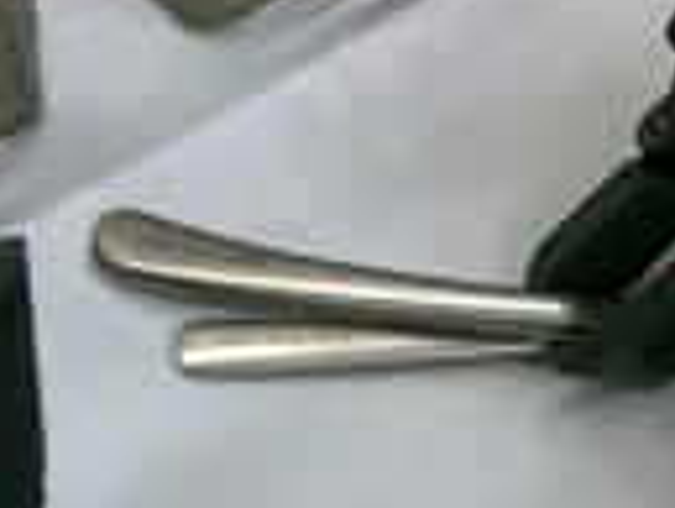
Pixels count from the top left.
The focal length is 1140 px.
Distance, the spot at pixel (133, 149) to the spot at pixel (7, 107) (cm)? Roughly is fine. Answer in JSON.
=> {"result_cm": 3}
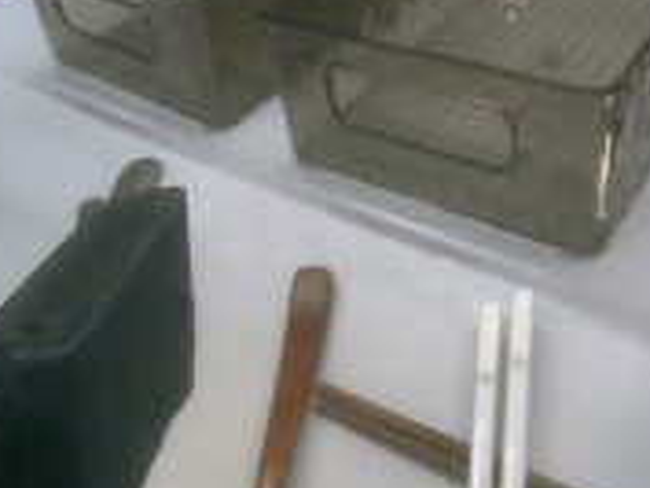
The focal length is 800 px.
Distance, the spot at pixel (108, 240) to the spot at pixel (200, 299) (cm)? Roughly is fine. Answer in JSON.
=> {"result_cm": 23}
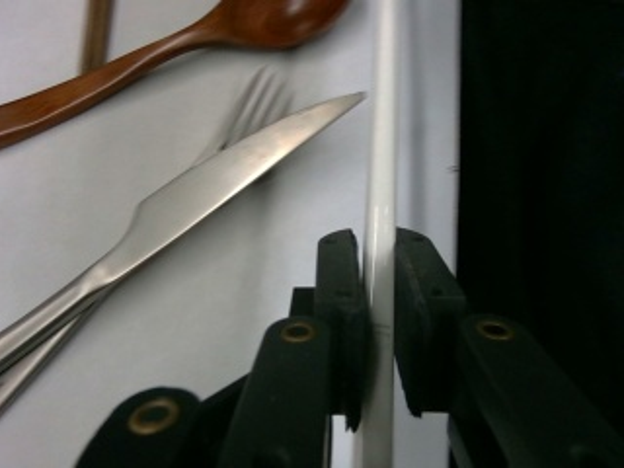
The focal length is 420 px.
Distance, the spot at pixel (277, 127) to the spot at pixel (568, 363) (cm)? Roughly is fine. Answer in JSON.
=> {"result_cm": 16}
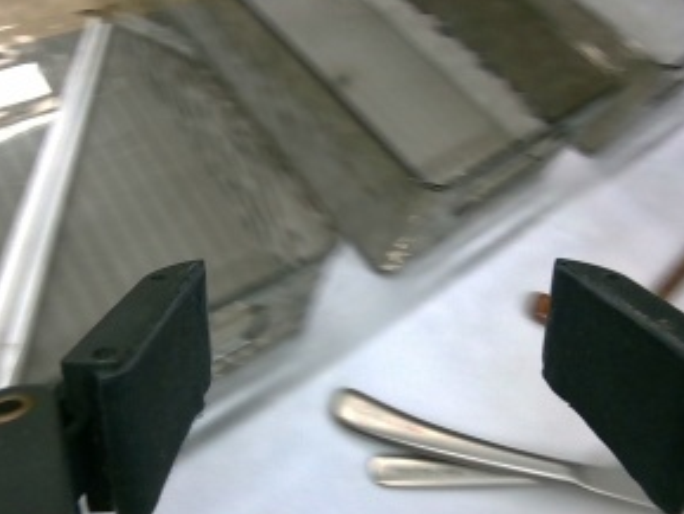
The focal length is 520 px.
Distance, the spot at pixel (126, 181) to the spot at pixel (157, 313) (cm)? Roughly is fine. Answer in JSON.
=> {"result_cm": 21}
